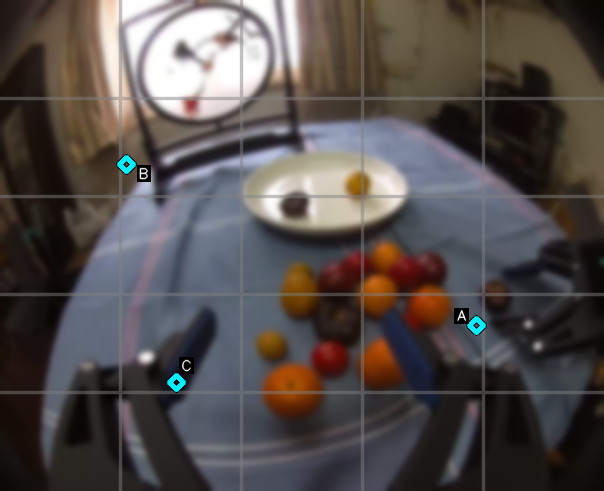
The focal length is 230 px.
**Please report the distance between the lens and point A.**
Somewhere near 0.175 m.

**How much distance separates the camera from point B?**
Around 0.982 m.

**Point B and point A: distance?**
1.515 m or so.

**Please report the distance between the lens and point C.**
Depth: 0.064 m.

